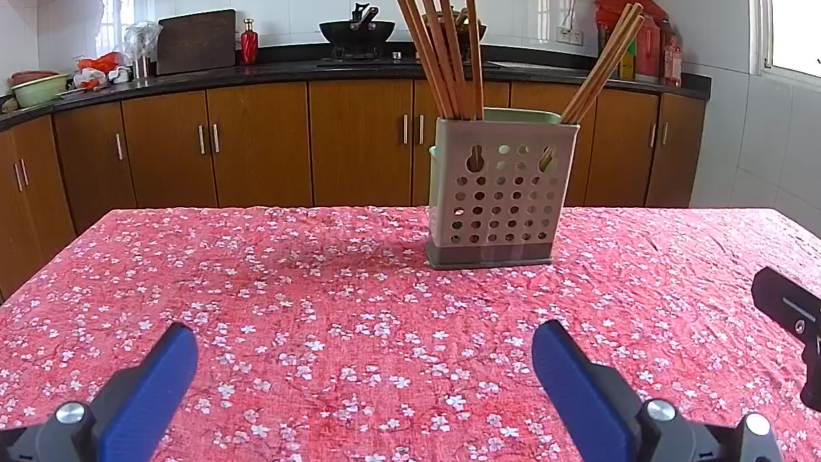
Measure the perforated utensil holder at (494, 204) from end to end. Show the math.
Physical size ≈ 15.8 cm
Endpoints: (498, 266), (506, 108)
Apparent size = √((506 − 498)² + (266 − 108)²) = 158 px
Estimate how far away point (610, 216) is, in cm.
49.8
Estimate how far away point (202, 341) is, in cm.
28.2
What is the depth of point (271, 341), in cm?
28.9
